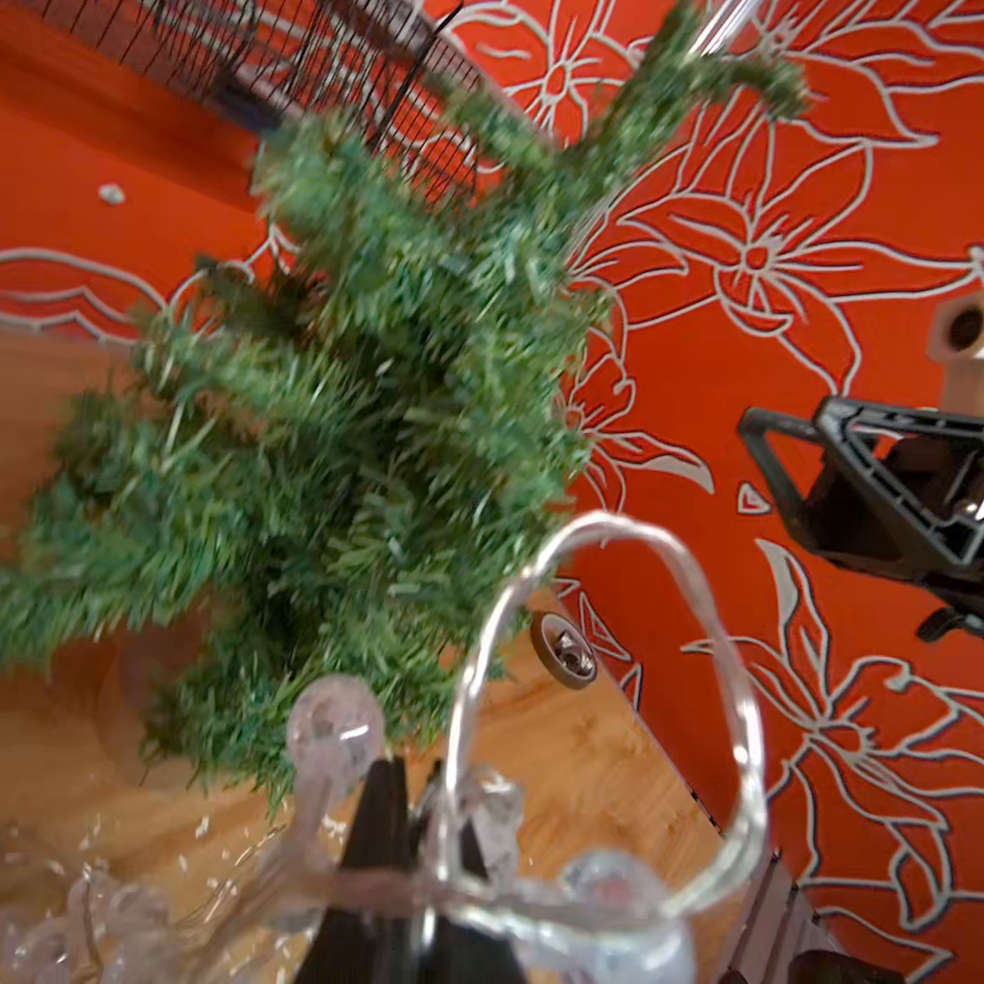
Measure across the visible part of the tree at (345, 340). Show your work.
Real size ≈ 17.1 cm
Opposite edges: (221, 266), (571, 476)
Size in pixels = sqrt((571 - 221)^2 + (476 - 266)^2) = 408 px
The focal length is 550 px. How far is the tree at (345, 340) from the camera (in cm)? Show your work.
Distance from the camera = focal length * real size / size in pixels = 550 * 17.1 / 408 = 23.1 cm
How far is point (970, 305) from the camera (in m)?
0.283
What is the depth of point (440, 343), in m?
0.209
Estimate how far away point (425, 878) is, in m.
0.070
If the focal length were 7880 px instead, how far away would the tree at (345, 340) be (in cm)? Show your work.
Distance from the camera = focal length * real size / size in pixels = 7880 * 17.1 / 408 = 330.3 cm
